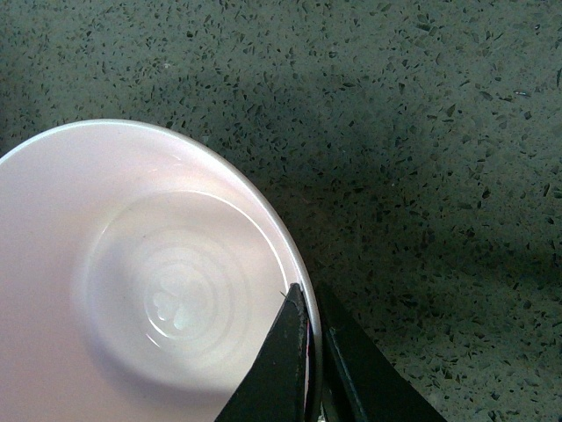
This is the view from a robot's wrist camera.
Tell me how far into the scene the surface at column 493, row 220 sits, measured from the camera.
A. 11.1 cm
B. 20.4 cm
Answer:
A
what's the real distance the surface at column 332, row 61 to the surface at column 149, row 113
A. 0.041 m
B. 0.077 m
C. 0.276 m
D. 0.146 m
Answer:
B
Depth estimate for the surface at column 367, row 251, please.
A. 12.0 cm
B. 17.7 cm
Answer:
A
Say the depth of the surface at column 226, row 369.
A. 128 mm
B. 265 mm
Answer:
A
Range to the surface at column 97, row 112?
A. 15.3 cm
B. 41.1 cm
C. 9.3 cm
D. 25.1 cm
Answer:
A
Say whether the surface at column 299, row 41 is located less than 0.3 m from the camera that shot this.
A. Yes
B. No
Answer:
A
